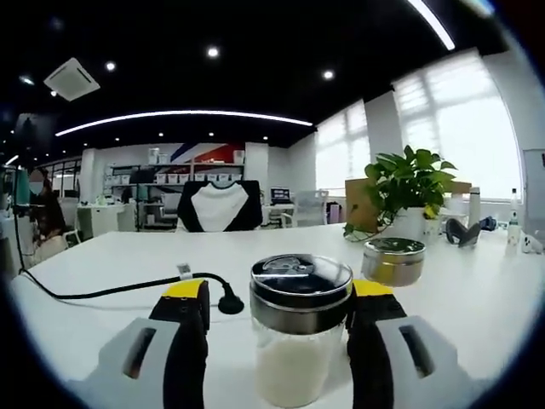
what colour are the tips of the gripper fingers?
yellow

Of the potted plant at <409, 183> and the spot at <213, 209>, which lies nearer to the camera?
The potted plant.

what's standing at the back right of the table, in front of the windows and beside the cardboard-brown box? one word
plant

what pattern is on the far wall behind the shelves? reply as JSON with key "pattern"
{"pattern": "diagonal stripes"}

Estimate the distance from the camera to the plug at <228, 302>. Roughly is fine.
0.2 m.

